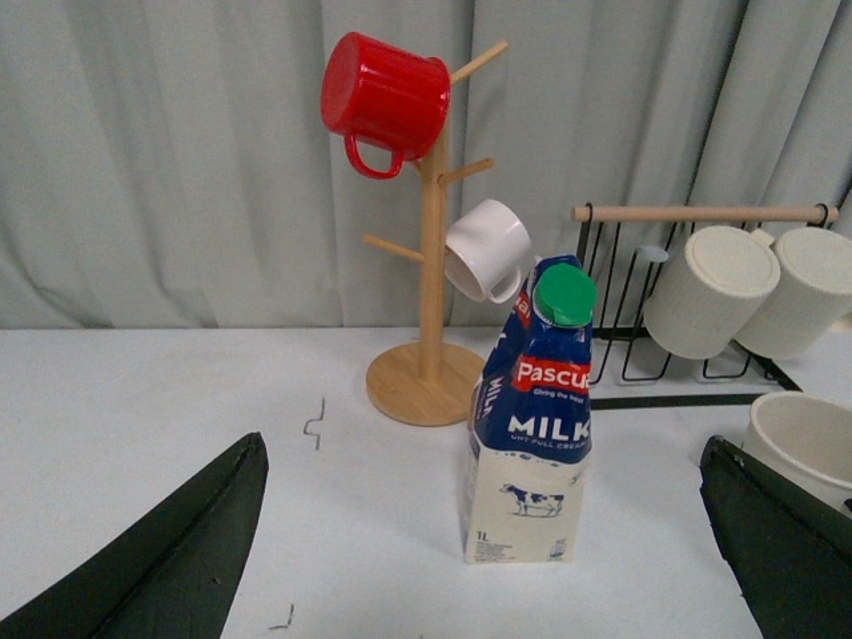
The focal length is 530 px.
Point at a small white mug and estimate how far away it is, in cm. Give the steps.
Location: (714, 285)
Edge pixels: (661, 346), (759, 230)
Span in the image = √((759 − 661)² + (346 − 230)²) = 152 px
Real span ≈ 12.5 cm
Depth = focal length × real span ÷ span in the image = 530 × 12.5 ÷ 152 = 43.6 cm
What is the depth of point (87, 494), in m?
0.408
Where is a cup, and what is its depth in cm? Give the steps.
Location: (386, 93)
Edge pixels: (360, 172), (399, 50)
Span in the image = √((399 − 360)² + (172 − 50)²) = 128 px
Real span ≈ 8.4 cm
Depth = focal length × real span ÷ span in the image = 530 × 8.4 ÷ 128 = 34.8 cm
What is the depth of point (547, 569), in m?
0.358
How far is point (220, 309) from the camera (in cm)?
59.2
